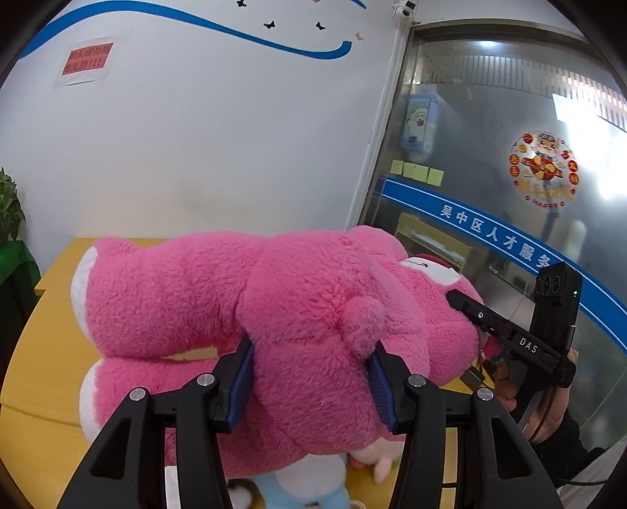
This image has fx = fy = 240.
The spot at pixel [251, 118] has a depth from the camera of seven hundred ninety-nine millimetres.
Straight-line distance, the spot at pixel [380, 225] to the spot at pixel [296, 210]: four hundred seventy-six millimetres.
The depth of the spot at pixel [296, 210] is one thousand ninety-four millimetres.
